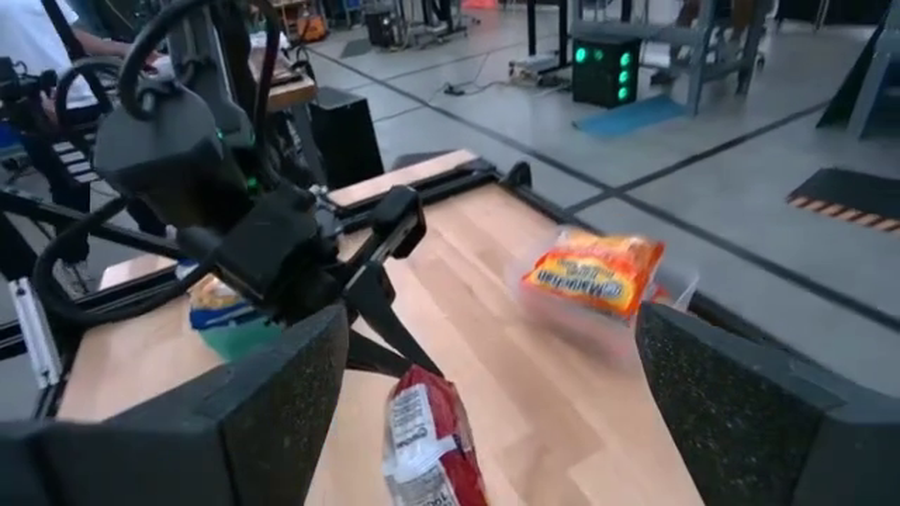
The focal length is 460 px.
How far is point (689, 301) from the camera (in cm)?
52.5
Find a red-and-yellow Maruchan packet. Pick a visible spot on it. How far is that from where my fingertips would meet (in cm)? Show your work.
Where the fingertips would meet: at (491, 329), depth ≈ 10.9 cm
Red-and-yellow Maruchan packet: at (595, 269), depth ≈ 49.1 cm
Forward = object depth - fingertip depth = 49.1 - 10.9 = 38.2 cm
Right of the fingertips ≈ 15.0 cm
Down from the fingertips ≈ 0.1 cm
Distance = √(forward² + right² + down²) = √(38.2² + 15.0² + 0.1²) = 41.0 cm
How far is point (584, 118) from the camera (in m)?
3.497
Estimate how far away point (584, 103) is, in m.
3.801
